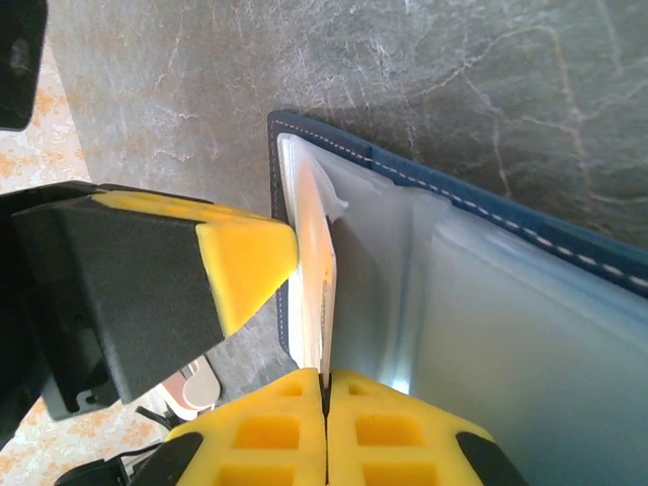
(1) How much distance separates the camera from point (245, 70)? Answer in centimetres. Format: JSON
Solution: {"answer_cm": 14.2}
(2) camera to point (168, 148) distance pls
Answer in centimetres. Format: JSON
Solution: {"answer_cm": 23.0}
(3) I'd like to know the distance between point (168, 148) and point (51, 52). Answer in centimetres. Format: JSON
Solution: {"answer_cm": 35.2}
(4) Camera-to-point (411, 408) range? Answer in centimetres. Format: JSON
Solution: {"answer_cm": 7.1}
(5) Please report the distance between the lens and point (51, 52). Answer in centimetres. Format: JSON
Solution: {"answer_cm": 44.9}
